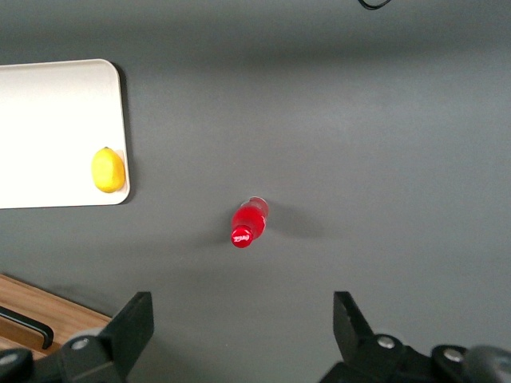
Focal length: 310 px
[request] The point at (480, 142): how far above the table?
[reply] around 0.0 cm
